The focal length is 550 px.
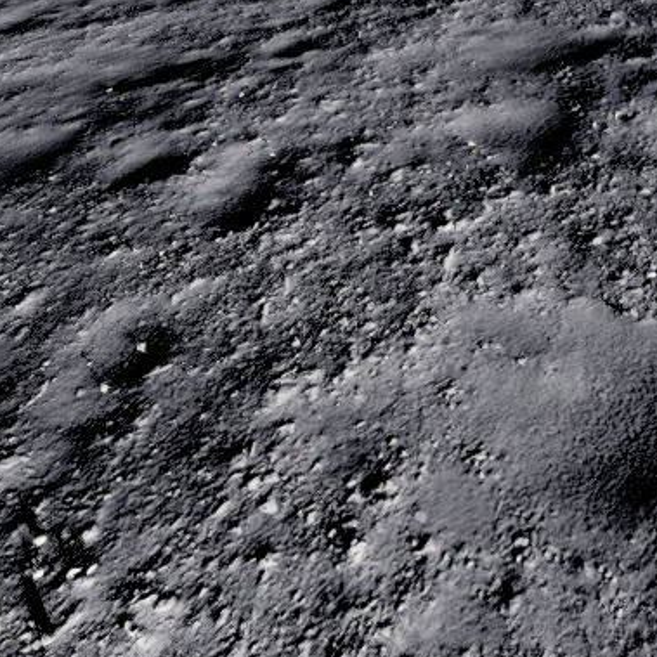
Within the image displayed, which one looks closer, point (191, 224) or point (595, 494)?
point (595, 494)

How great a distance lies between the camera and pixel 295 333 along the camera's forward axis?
301 cm

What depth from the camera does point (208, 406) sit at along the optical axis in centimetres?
277

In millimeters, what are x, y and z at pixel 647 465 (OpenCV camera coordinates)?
(1315, 566, 2101)

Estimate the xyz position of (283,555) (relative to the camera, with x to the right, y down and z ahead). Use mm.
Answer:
(-164, 893, 2181)

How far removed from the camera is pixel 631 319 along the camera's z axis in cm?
264

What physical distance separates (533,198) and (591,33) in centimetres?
286

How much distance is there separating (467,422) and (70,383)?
2036mm

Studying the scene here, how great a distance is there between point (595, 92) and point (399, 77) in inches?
67.6

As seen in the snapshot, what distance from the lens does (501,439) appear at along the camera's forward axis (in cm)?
232

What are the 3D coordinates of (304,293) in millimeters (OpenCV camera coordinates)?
(-117, -190, 3225)

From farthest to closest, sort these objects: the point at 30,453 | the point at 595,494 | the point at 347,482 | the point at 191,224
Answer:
the point at 191,224
the point at 30,453
the point at 347,482
the point at 595,494

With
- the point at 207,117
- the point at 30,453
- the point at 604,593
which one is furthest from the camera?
the point at 207,117

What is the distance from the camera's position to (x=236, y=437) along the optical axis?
103 inches

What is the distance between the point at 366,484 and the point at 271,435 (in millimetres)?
519

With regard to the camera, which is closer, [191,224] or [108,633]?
[108,633]

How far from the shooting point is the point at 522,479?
2.18 metres

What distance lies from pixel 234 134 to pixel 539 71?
8.80 ft

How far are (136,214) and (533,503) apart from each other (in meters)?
3.30

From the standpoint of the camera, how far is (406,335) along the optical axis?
2855 millimetres

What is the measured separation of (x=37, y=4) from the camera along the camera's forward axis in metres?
8.31

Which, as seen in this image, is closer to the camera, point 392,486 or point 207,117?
point 392,486

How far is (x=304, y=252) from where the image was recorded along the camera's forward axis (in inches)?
138
